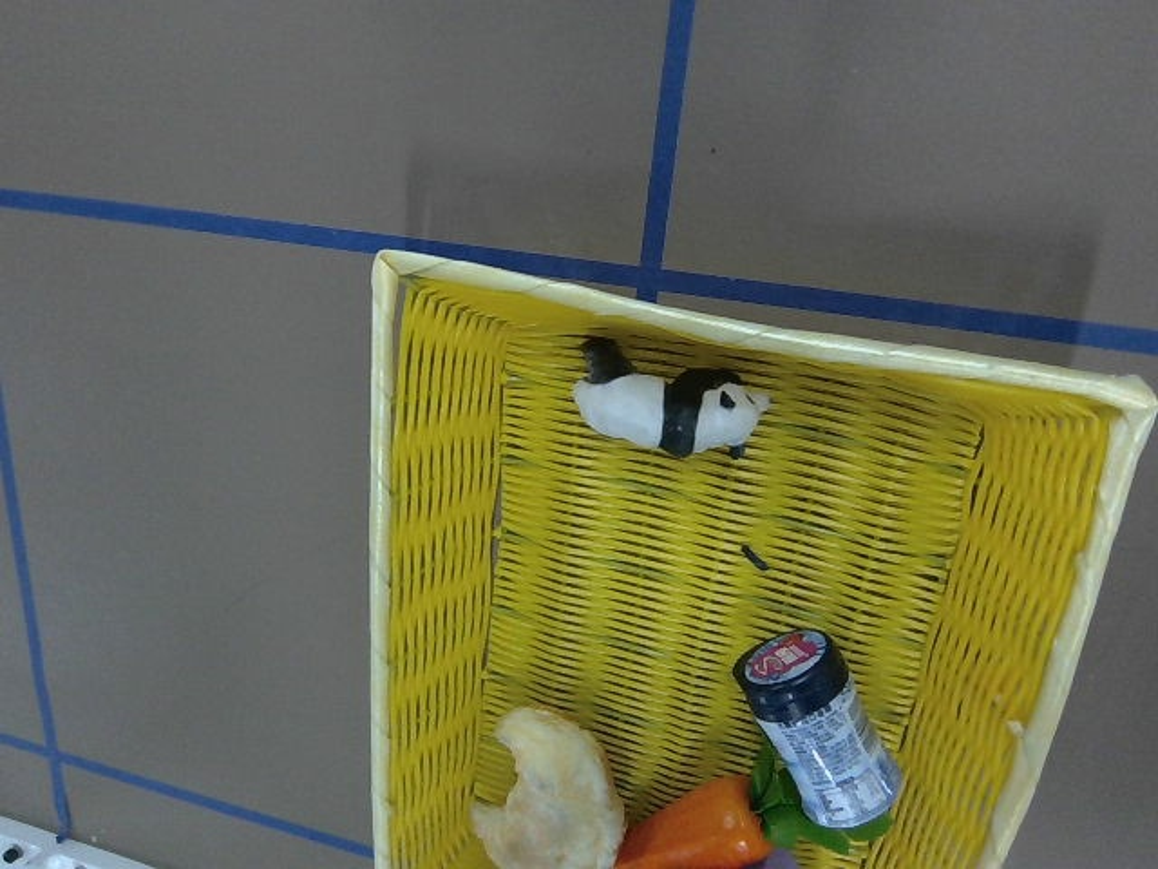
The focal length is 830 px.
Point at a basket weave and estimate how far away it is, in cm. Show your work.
Pixel: (927, 496)
Edge pixels: (371, 560), (1102, 571)
Size in the image = sqrt((1102 - 371)**2 + (571 - 560)**2) = 731 px
Actual size ~ 29.6 cm
Depth = focal length * actual size / size in the image = 830 * 29.6 / 731 = 33.6 cm
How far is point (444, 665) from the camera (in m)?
0.437
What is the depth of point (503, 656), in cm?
46.1
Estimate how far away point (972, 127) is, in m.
0.330
